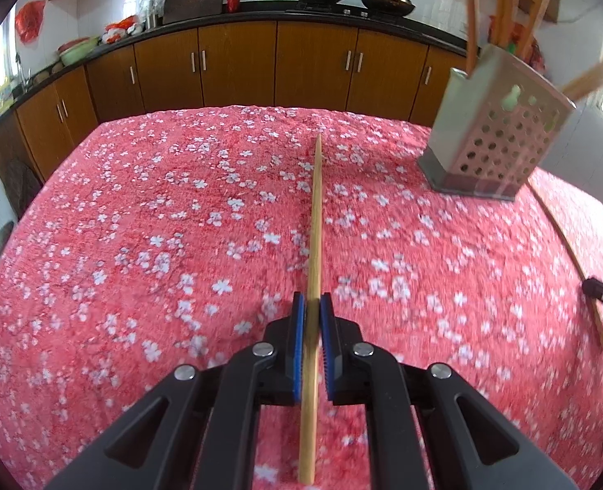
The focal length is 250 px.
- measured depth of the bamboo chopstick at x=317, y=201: 6.9 inches
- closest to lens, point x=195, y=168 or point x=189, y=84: Point x=195, y=168
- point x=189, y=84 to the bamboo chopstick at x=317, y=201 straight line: 50.9 inches
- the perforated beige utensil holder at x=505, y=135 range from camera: 5.8 inches
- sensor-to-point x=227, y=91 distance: 42.4 inches
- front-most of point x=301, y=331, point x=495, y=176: Point x=301, y=331
